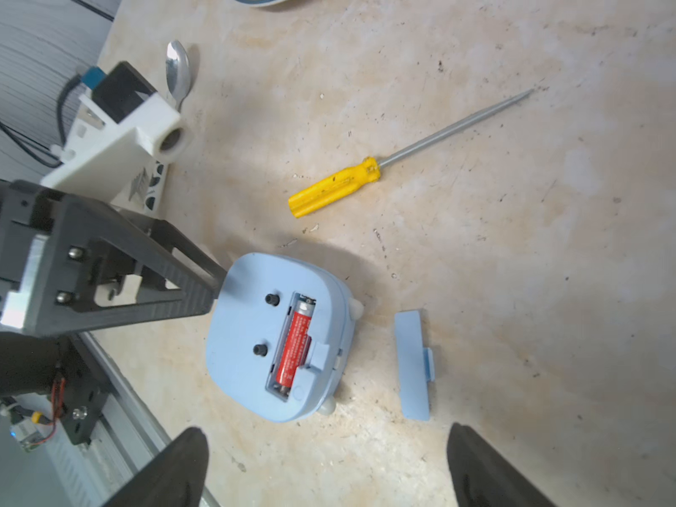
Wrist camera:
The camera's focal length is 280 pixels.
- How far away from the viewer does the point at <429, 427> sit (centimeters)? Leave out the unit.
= 15.7
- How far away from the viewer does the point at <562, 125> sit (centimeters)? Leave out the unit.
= 15.9
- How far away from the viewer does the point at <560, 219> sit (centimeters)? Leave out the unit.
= 15.1
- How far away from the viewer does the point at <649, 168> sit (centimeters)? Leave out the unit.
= 14.1
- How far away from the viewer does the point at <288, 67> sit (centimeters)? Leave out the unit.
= 25.5
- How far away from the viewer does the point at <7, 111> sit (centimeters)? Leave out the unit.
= 40.4
